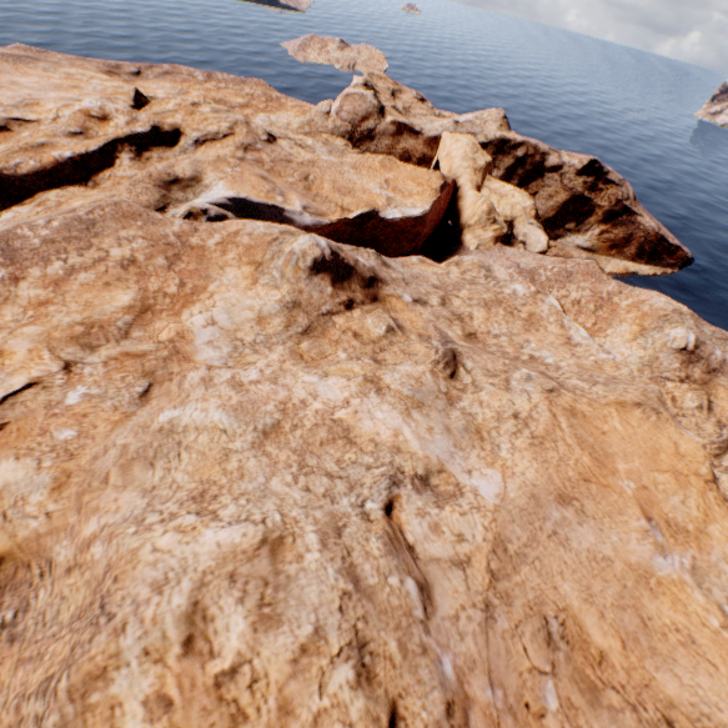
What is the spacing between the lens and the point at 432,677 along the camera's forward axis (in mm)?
9412

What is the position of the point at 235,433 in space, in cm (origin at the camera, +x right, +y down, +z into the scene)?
(-468, 257, 1469)

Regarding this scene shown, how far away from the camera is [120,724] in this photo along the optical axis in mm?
7893

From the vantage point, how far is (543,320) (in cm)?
2417

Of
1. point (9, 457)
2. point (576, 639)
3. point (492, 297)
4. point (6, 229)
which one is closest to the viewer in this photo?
point (576, 639)

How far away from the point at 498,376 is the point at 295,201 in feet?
65.2

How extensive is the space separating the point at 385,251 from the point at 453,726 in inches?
1315

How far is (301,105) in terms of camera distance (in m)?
57.8

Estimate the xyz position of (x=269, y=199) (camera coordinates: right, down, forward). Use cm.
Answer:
(-642, -1119, 2777)

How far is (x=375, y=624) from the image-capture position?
9670mm

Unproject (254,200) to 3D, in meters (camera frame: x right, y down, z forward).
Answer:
(-7.14, -10.66, 26.70)

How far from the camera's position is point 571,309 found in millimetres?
32053

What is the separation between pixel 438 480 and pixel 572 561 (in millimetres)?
5111

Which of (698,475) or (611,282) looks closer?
(698,475)

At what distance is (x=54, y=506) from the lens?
40.3ft

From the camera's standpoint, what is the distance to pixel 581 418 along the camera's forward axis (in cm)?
1634

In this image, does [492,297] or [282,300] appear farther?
[492,297]

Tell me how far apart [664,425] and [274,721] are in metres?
17.5

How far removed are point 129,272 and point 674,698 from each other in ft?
85.6

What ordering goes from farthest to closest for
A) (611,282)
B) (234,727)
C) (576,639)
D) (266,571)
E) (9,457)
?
(611,282)
(9,457)
(576,639)
(266,571)
(234,727)

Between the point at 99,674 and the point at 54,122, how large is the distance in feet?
129

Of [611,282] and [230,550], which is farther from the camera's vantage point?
[611,282]

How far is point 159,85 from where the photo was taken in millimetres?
49567
